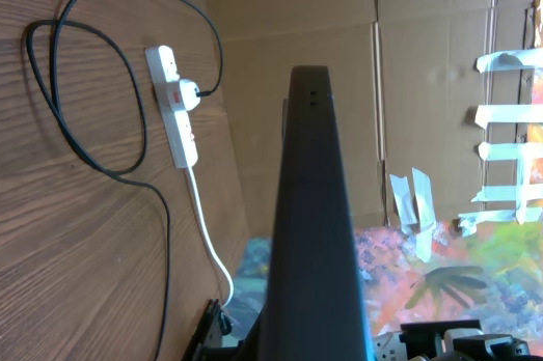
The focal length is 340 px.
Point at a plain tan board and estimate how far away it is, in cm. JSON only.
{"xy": [246, 19], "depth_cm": 90.0}
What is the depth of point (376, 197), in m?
1.061
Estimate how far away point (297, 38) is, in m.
0.912
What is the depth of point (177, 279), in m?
0.564
